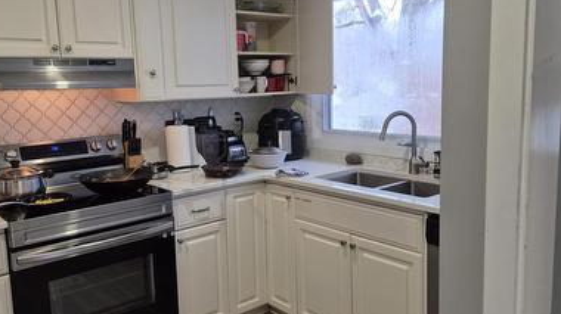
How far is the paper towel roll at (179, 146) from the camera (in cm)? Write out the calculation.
Opposite edges: (176, 124), (179, 167)
Physical size ≈ 25.8 cm
Size in the image = √((179 - 176)² + (167 - 124)²) = 43 px
Focal length ≈ 490 px
Depth = focal length · physical size / size in the image = 490 · 25.8 / 43 = 294.0 cm
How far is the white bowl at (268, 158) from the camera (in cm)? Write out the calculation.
Opposite edges: (249, 157), (286, 157)
Physical size ≈ 22.7 cm
Size in the image = 286 - 249 = 37 px
Depth = focal length · physical size / size in the image = 490 · 22.7 / 37 = 300.6 cm
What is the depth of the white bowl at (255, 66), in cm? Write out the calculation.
Opposite edges: (240, 65), (269, 65)
Physical size ≈ 19.0 cm
Size in the image = 269 - 240 = 29 px
Depth = focal length · physical size / size in the image = 490 · 19.0 / 29 = 321.0 cm
